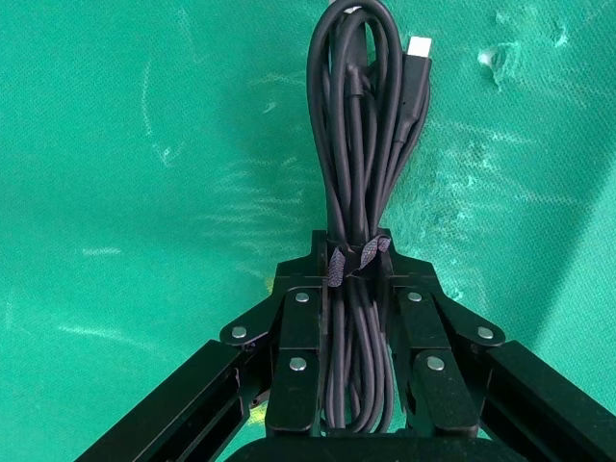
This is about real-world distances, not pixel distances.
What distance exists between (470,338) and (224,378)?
6.1 centimetres

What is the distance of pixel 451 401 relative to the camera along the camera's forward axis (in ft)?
0.266

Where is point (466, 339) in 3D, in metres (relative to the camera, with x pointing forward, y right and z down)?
(0.104, 0.040, 0.027)

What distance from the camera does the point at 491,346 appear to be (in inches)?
3.94

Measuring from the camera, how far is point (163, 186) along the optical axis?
7.09 inches

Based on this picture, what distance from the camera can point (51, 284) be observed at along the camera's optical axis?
19.9 centimetres

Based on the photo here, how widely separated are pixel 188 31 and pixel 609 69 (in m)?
0.157

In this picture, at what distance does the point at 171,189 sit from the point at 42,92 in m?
0.065

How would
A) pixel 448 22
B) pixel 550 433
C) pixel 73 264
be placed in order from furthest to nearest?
pixel 73 264
pixel 448 22
pixel 550 433

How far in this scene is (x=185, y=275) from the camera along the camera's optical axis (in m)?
0.188

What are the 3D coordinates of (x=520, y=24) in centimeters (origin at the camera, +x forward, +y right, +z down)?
(14.6, 7.6, -7.4)

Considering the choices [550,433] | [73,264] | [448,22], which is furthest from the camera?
[73,264]

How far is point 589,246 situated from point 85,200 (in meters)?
0.211

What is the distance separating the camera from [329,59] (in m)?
0.137

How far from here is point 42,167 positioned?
0.610ft

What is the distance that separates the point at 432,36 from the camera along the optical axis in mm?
151

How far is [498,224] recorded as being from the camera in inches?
6.44

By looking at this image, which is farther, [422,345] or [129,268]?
[129,268]

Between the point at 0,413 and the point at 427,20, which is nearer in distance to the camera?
the point at 427,20

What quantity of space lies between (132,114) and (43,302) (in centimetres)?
10.1

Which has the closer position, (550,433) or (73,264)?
(550,433)

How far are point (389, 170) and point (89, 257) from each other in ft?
0.458

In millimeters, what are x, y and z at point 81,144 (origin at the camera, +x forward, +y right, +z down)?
(181, -95, -36)
